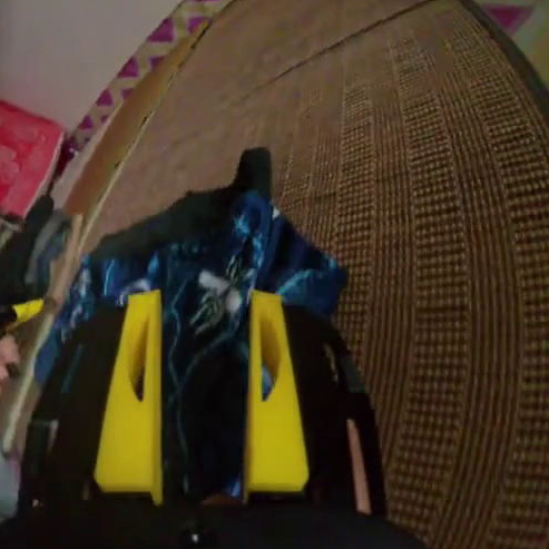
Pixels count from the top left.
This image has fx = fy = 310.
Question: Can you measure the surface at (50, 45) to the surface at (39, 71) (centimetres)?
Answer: Roughly 38.6 cm in a straight line.

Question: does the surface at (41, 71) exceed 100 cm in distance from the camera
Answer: yes

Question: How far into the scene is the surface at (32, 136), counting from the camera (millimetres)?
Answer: Depth: 2488 mm.

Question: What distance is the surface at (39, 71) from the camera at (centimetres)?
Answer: 200.1 cm or so.

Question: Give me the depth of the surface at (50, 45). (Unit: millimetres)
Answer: It's roughly 1763 mm from the lens.

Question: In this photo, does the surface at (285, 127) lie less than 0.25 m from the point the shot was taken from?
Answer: no

